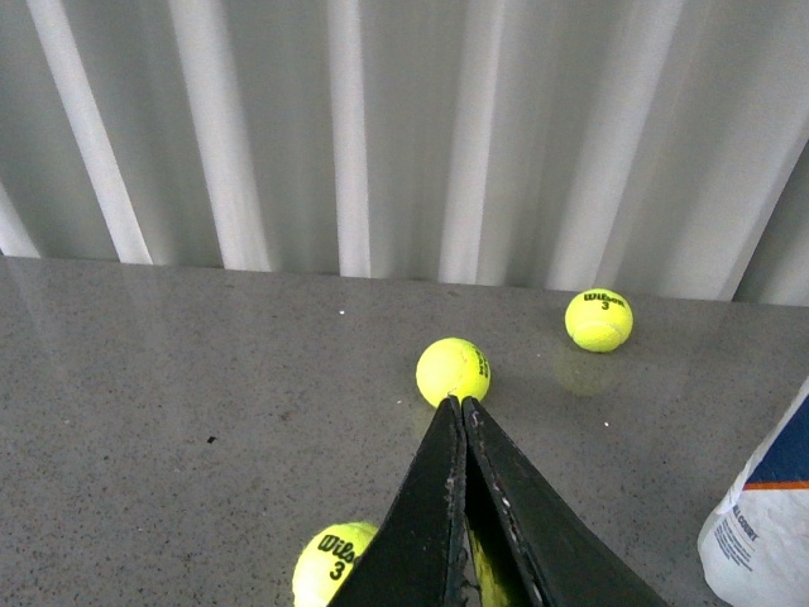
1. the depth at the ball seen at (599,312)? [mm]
528
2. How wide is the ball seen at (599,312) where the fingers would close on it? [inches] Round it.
3
